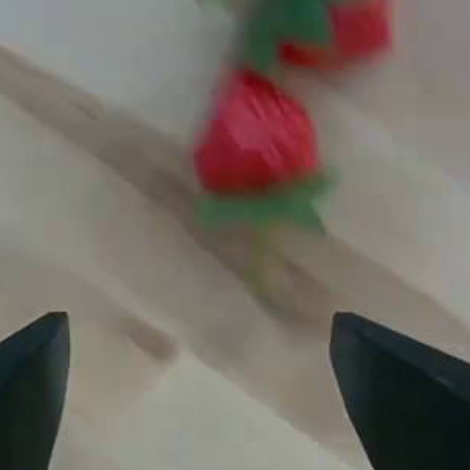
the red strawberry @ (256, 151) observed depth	12 cm
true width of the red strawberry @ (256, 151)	3 cm
